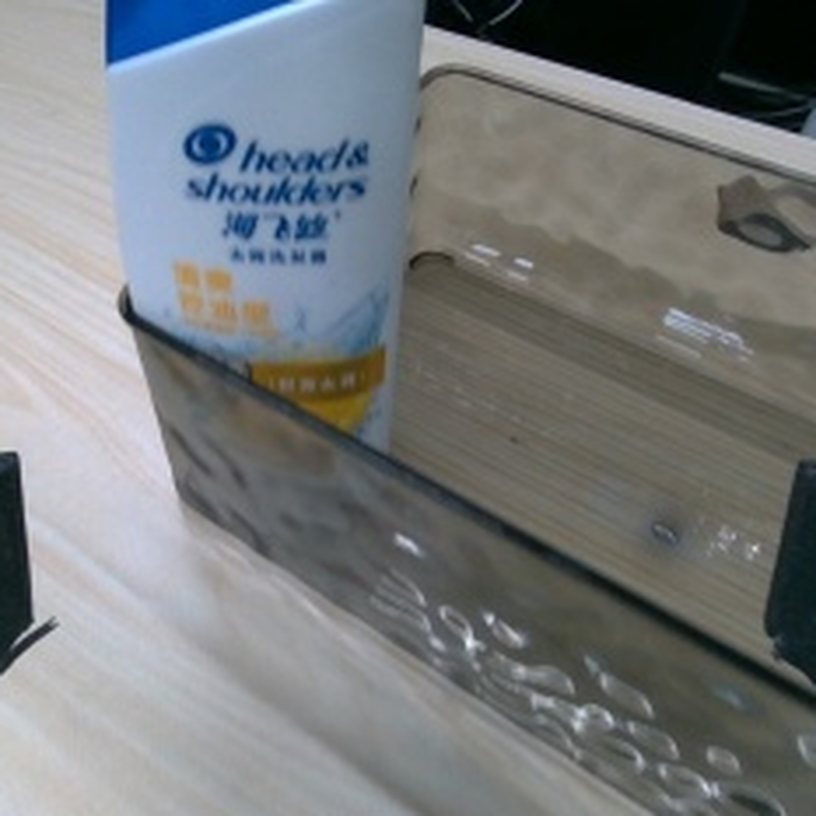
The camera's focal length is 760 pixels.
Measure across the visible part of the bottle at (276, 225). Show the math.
Physical size: about 5.8 cm
Opposite edges: (117, 225), (408, 225)
Apparent size = 408 - 117 = 291 px
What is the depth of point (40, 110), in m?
0.383
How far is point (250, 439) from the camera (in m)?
0.174
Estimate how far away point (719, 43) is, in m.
1.255
